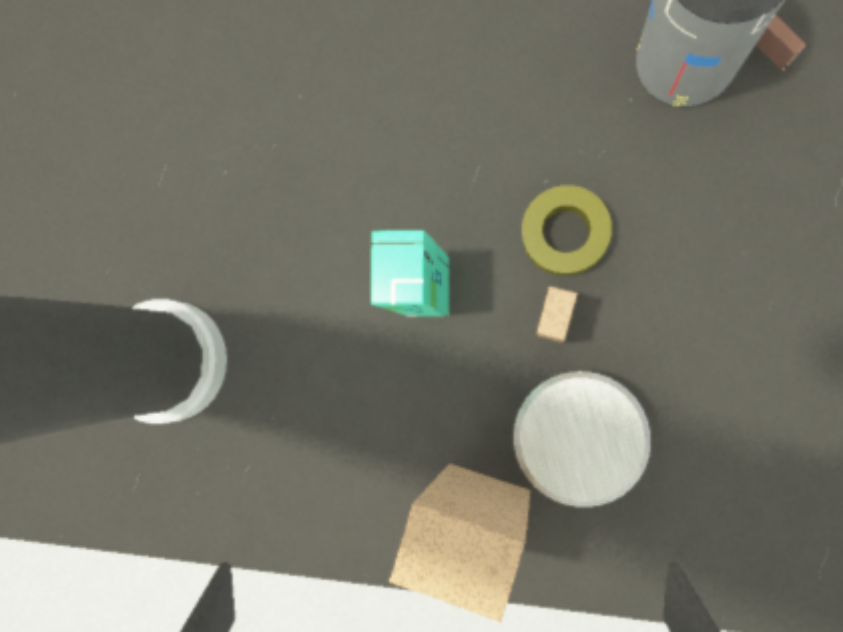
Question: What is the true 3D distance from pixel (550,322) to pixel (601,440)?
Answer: Approx. 3 inches

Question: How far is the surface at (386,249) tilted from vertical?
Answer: Approx. 90 deg

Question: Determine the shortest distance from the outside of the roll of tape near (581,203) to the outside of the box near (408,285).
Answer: Approx. 2 inches

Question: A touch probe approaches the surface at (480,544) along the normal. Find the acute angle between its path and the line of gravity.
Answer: Approx. 0 deg

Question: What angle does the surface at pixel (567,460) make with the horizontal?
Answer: Approx. 0 deg

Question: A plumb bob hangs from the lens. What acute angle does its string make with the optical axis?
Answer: Approx. 11 deg

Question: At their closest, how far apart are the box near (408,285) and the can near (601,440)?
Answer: Approx. 3 inches

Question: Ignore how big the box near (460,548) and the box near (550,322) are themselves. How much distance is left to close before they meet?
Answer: Approx. 4 inches

